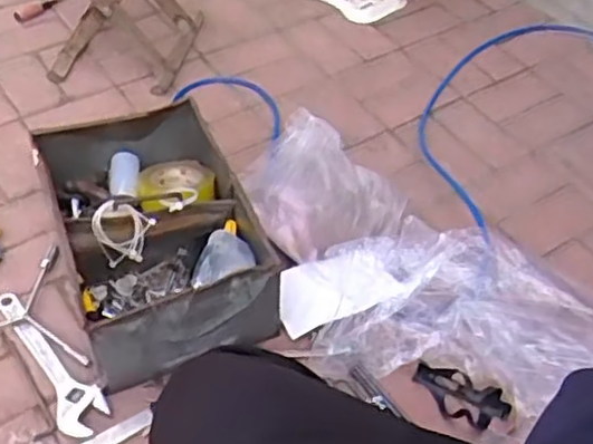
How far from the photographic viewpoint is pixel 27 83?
58.31 inches

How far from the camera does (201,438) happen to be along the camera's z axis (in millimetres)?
502

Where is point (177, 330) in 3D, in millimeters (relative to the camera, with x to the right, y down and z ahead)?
(-162, 147, 1009)

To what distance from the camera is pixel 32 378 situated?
107.1 cm

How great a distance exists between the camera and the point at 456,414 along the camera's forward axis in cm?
100.1

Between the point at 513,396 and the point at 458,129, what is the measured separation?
0.59 m

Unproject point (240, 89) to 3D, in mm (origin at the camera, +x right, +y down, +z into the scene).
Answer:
(-111, -263, 1481)

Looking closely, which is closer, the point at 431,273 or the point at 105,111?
the point at 431,273

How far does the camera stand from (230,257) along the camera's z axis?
1.10 meters

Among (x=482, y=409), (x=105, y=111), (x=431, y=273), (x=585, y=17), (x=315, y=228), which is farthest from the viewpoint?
(x=585, y=17)

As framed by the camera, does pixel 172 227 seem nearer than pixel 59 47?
Yes

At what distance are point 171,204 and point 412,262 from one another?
0.38 metres

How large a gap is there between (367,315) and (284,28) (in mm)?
787

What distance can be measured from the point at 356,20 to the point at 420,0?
0.15m

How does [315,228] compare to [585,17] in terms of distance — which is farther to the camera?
[585,17]

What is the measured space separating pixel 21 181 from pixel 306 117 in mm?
508

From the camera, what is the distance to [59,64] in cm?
151.4

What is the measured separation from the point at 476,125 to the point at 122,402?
0.84 metres

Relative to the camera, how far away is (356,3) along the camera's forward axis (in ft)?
5.61

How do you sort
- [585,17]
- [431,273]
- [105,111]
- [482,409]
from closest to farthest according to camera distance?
[482,409] → [431,273] → [105,111] → [585,17]

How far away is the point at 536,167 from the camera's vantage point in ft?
4.55

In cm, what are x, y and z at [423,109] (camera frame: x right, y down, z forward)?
(26.7, -23.5, 155.2)

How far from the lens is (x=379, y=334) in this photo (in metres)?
1.10
